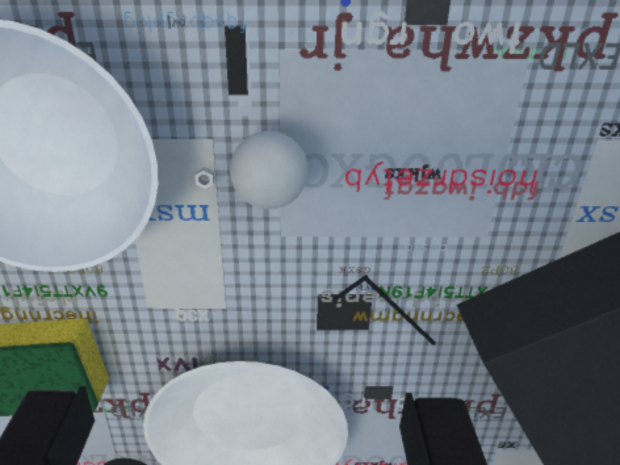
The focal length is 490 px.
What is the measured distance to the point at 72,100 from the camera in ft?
0.80

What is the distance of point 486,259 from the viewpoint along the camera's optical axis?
307mm

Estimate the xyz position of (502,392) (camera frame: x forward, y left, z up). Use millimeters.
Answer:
(290, -111, -92)

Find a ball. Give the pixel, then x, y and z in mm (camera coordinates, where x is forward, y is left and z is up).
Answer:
[268, 170], at (231, 20, 29)

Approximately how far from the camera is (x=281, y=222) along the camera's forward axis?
289 mm

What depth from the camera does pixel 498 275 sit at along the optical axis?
31.3cm

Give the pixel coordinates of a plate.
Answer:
[246,428]

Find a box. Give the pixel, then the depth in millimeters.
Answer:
[610, 359], 279 millimeters

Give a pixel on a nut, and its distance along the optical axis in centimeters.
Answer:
[201,181], 27.1 centimeters

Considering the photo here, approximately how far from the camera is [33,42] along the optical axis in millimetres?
213

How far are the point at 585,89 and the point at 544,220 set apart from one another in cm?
7.6

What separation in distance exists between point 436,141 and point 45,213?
219 mm

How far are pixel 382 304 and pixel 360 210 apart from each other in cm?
7.1

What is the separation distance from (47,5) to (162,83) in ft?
0.20

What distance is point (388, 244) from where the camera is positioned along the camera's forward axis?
29.9 centimetres

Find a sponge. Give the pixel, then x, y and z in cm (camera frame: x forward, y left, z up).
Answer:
(20,364), at (30.1, 18.1, -8.2)

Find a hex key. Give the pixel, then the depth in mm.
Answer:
(388, 300), 317 mm

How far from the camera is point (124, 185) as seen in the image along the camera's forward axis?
0.855ft

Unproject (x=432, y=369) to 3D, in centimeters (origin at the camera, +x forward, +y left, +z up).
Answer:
(35.4, -8.7, -9.7)

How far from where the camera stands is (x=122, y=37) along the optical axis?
0.768ft
